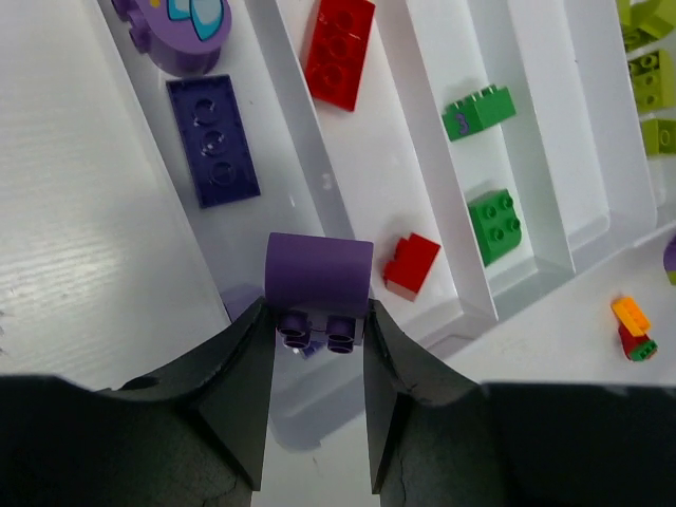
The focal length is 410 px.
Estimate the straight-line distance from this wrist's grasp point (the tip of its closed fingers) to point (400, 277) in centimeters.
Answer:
9.6

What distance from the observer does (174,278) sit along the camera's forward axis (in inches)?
8.51

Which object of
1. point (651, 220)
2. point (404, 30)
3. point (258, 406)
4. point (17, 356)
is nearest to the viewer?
point (258, 406)

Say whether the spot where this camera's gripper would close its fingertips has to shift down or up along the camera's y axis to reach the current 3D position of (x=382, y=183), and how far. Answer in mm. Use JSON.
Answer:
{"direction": "up", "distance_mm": 64}

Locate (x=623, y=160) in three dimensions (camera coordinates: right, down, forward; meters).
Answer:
(0.234, -0.078, 0.334)

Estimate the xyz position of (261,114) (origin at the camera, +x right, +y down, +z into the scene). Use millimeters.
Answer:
(-42, -79, 231)

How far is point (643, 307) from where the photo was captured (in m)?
0.391

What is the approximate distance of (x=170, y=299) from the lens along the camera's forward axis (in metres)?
0.216

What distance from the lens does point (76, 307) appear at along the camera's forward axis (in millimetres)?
198

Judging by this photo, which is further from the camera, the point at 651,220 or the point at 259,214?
the point at 651,220

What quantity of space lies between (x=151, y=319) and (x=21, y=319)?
0.182 feet

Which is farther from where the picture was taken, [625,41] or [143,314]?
[625,41]

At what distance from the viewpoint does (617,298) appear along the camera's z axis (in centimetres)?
37.4

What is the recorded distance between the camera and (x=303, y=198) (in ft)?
0.793

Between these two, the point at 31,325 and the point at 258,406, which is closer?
the point at 258,406

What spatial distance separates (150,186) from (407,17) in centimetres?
17.1

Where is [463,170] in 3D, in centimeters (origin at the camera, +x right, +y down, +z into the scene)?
(8.9, -6.0, 29.0)

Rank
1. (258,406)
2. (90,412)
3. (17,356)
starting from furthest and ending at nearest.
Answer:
1. (17,356)
2. (258,406)
3. (90,412)

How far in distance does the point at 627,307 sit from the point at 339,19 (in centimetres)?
34.1

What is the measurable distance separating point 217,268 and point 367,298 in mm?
119

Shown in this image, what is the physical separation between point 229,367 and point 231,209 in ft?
0.501

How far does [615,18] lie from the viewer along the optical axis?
0.997 ft

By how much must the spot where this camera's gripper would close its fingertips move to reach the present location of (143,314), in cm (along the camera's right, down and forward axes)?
(-9.3, 1.2, 6.1)

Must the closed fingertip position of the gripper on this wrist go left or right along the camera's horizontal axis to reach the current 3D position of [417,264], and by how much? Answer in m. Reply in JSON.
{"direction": "right", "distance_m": 0.052}

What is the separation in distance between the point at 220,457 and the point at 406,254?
17.7cm

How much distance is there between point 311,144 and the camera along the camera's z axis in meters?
0.220

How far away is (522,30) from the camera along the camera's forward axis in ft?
1.023
